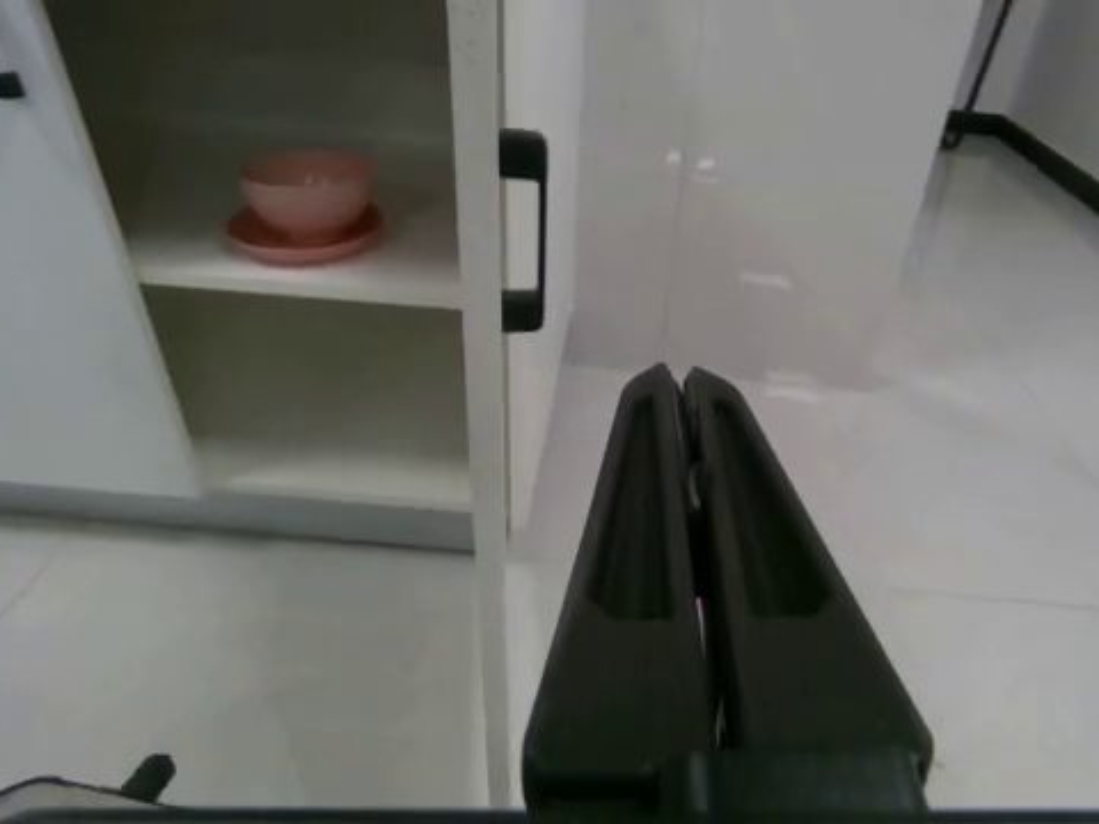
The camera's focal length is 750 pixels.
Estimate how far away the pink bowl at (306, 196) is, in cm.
76.9
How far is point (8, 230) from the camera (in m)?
0.74
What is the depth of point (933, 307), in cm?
168.7
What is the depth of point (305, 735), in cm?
80.2
